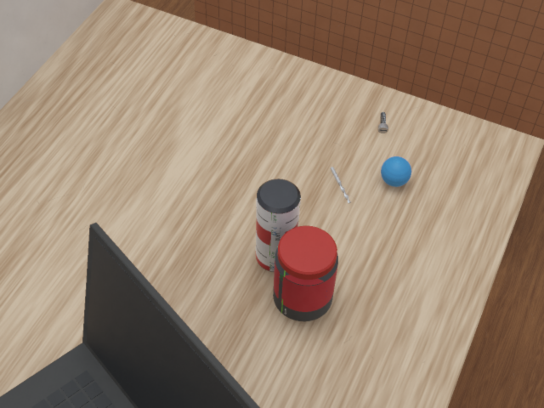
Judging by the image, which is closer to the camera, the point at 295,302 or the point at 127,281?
the point at 127,281

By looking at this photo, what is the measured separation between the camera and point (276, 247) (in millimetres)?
1049

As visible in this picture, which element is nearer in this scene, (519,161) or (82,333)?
(82,333)

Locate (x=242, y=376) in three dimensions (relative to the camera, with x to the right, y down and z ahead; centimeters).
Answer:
(-3.5, 20.6, 100.4)

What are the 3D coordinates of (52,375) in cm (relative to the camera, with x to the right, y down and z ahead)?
(-25.7, 20.0, 98.6)

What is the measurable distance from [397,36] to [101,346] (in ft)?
3.080

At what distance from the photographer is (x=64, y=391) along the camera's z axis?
0.973 m

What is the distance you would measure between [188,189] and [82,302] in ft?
0.726

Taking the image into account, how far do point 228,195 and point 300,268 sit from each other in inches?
9.41

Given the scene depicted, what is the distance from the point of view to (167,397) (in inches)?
34.80

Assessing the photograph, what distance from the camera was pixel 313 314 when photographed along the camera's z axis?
3.396 ft

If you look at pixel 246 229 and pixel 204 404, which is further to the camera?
pixel 246 229

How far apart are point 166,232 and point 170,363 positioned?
1.024 ft

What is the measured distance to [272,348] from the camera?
1.029m

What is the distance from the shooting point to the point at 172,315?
2.663 feet

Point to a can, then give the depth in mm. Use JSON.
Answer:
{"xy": [274, 218], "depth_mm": 1001}

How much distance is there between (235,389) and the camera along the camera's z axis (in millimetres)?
766

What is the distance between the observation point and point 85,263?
3.600 ft

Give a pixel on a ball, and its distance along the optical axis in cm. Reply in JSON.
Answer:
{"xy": [396, 171], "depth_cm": 115.9}
